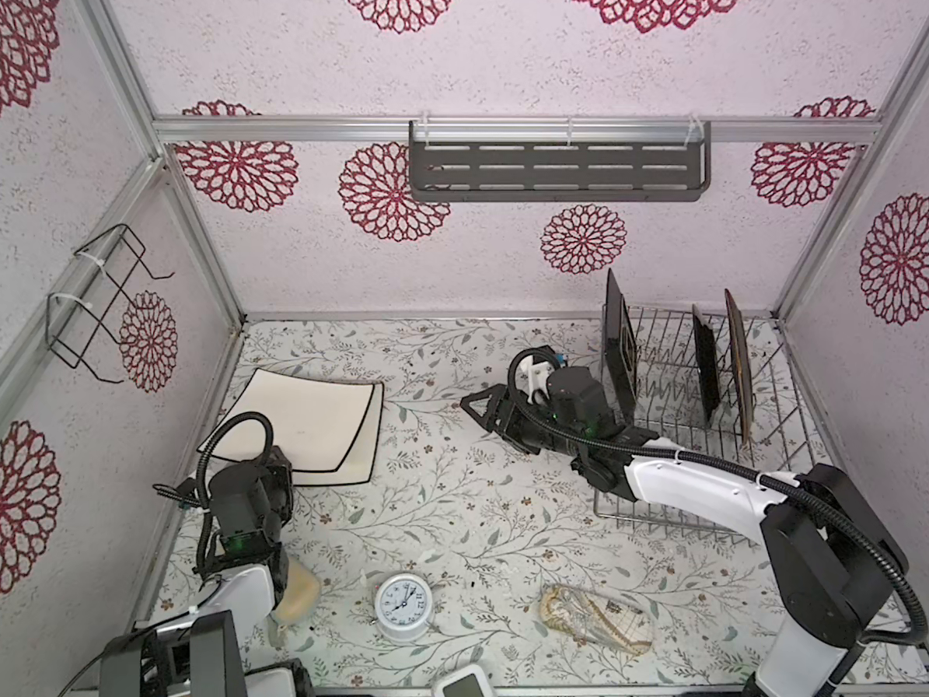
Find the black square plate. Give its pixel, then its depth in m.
(619, 349), 0.922 m
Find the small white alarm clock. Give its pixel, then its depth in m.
(404, 606), 0.823 m
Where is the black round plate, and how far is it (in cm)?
(705, 338), 95.3 cm
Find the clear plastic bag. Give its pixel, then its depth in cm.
(591, 621), 81.5 cm
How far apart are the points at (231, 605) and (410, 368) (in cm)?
66.3
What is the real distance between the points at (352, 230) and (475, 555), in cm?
64.2
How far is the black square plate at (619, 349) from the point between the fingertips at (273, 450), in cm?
56.5
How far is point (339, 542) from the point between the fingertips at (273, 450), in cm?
18.1
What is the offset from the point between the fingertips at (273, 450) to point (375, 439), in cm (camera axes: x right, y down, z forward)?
13.3, -0.2, 13.5
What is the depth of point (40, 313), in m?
0.71
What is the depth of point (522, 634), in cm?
83.7
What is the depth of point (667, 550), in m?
0.92
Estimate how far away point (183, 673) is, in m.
0.47
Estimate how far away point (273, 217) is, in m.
1.09
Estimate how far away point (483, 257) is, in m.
1.17
